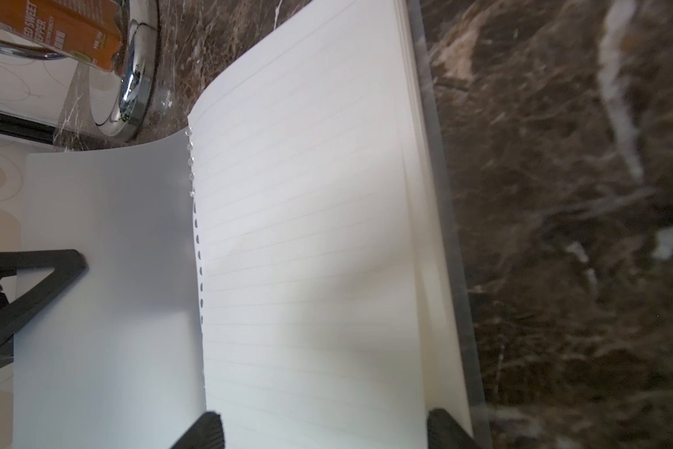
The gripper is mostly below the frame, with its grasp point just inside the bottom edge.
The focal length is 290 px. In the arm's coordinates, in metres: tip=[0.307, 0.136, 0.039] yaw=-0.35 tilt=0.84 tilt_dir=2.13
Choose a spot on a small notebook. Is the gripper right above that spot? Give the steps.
Small notebook: pixel (260, 302)
Going straight down, the gripper lands at: (372, 396)
Gap right in the picture ≈ -0.062 m
Gap up in the picture ≈ 0.031 m
Picture right, in the arm's axes = (cos(yaw), sin(yaw)) = (cos(-0.35), sin(-0.35)) = (0.939, -0.343)
Picture up, in the arm's axes = (-sin(yaw), cos(yaw)) = (0.343, 0.939)
Move = gap right × picture right + gap up × picture up = -0.062 × (0.939, -0.343) + 0.031 × (0.343, 0.939) = (-0.048, 0.050) m
Target = tip + move = (0.307, 0.136) + (-0.048, 0.050) = (0.259, 0.186) m
Length of the move = √((-0.048)² + 0.050²) = 0.069 m
Lined up (within 0.02 m)? 0.069 ≥ 0.02, so no
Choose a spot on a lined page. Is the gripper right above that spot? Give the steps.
Lined page: pixel (312, 364)
Going straight down, the gripper lands at: (372, 396)
Gap right in the picture ≈ -0.029 m
Gap up in the picture ≈ 0.006 m
Picture right, in the arm's axes = (cos(yaw), sin(yaw)) = (cos(-0.35), sin(-0.35)) = (0.939, -0.343)
Picture up, in the arm's axes = (-sin(yaw), cos(yaw)) = (0.343, 0.939)
Move = gap right × picture right + gap up × picture up = -0.029 × (0.939, -0.343) + 0.006 × (0.343, 0.939) = (-0.025, 0.016) m
Target = tip + move = (0.307, 0.136) + (-0.025, 0.016) = (0.282, 0.152) m
Length of the move = √((-0.025)² + 0.016²) = 0.030 m
Lined up (within 0.02 m)? 0.030 ≥ 0.02, so no
